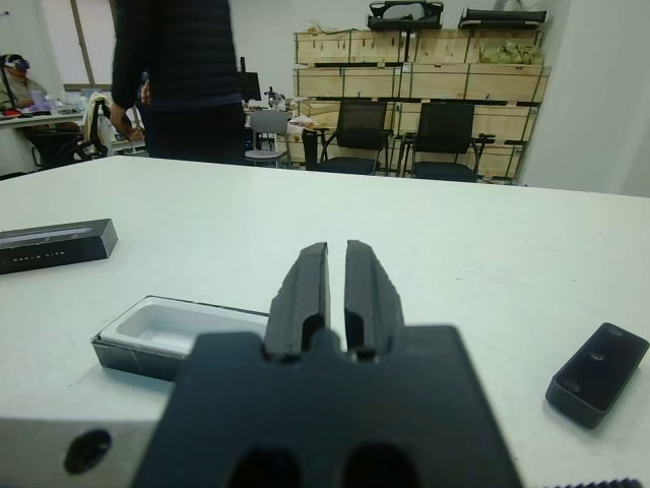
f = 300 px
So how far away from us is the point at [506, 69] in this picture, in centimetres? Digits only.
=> 201.9
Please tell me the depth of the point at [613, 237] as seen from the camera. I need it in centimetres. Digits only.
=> 37.9
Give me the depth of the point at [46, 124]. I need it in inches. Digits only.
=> 87.5
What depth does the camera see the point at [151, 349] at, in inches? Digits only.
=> 6.6
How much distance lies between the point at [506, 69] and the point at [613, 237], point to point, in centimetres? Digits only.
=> 221.9
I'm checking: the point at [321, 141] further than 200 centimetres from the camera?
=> yes
